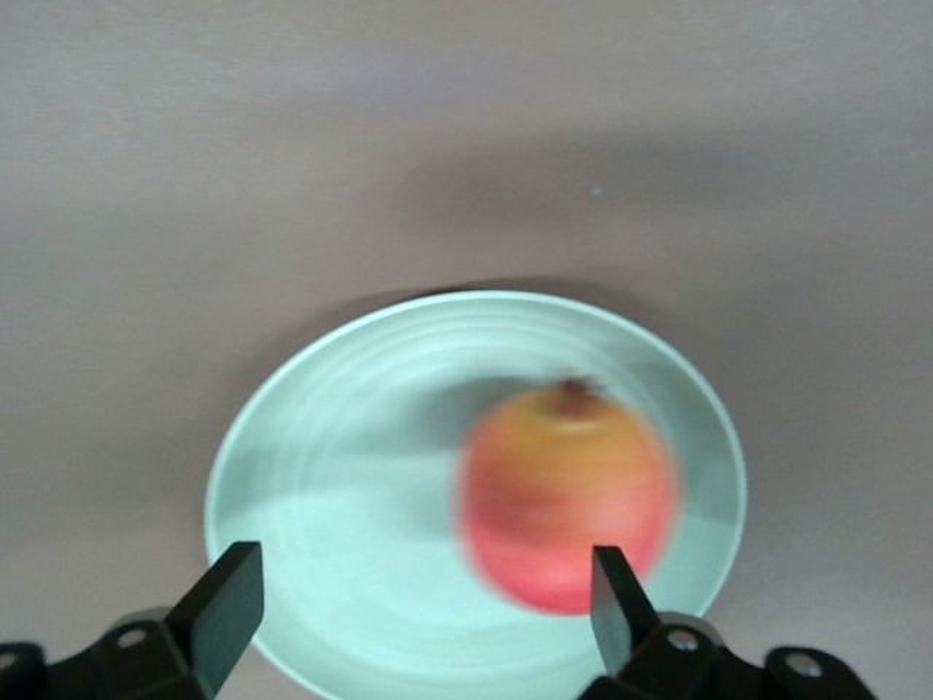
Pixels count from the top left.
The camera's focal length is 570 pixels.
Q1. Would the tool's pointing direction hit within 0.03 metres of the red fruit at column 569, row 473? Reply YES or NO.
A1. NO.

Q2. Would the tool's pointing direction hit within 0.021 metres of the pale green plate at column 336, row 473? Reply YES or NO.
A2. NO.

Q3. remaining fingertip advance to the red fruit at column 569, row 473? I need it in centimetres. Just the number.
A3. 2.7

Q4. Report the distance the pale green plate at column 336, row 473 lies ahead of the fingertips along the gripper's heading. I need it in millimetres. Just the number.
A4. 81

